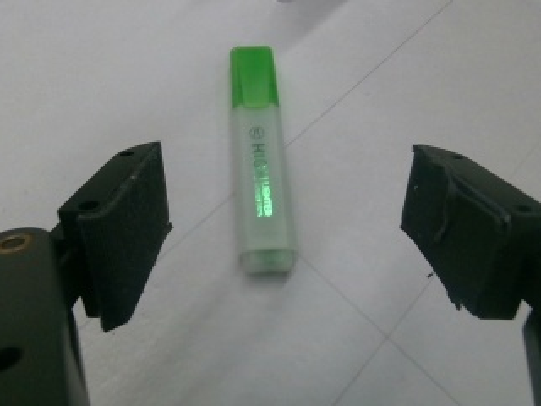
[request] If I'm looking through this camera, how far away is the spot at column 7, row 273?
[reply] Depth: 64 mm.
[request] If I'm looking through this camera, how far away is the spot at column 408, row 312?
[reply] Depth: 160 mm.
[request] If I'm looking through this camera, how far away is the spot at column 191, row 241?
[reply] Depth: 166 mm.
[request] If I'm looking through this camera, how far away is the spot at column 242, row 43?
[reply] Depth: 213 mm.
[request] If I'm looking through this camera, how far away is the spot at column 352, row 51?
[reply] Depth: 215 mm.
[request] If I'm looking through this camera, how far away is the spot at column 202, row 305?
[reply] Depth: 156 mm.
